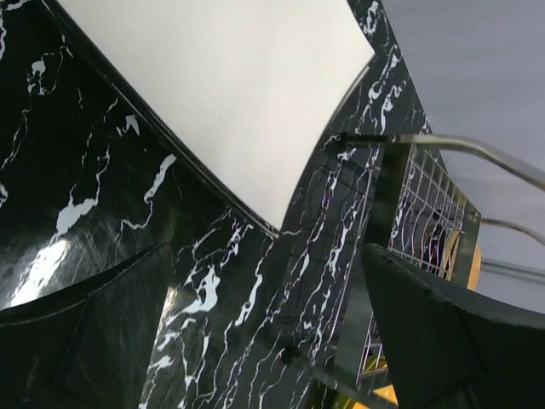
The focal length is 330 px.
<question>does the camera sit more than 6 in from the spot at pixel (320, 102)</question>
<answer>yes</answer>
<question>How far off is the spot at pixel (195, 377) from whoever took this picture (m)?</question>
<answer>0.287 m, roughly.</answer>
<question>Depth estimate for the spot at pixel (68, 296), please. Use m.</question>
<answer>About 0.084 m.</answer>
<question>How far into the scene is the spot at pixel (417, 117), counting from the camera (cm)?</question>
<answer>The spot at pixel (417, 117) sits about 54.3 cm away.</answer>
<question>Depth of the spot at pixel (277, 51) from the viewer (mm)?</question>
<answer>Looks like 245 mm.</answer>
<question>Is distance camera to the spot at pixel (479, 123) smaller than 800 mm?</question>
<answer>yes</answer>
